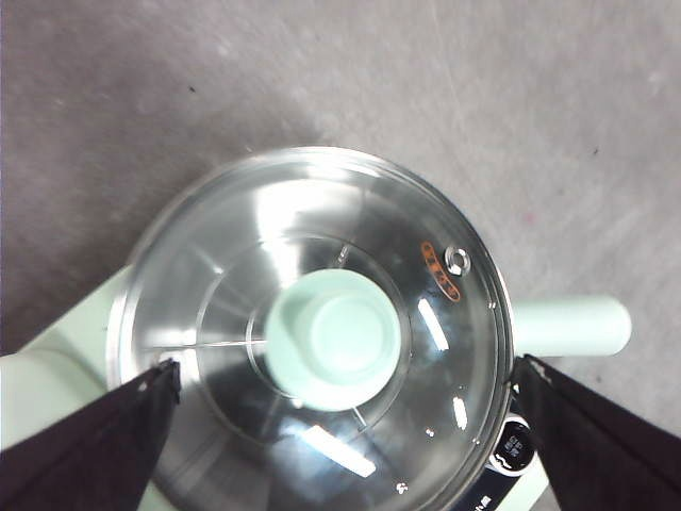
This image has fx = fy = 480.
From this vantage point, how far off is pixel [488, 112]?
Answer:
392 millimetres
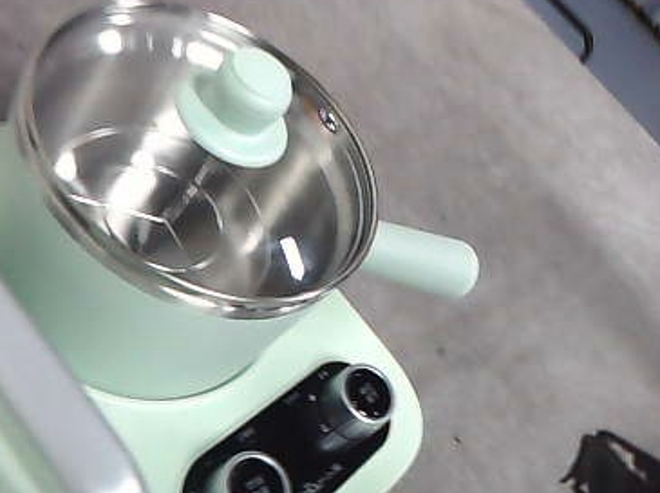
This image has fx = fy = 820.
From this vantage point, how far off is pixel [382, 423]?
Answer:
402 millimetres
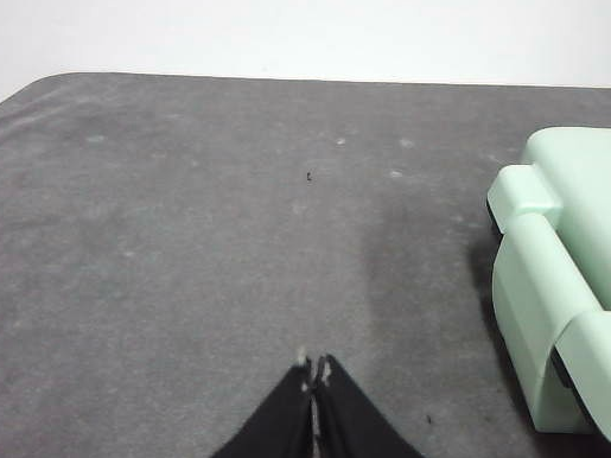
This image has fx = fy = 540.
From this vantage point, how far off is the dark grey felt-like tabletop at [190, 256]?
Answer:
358 millimetres
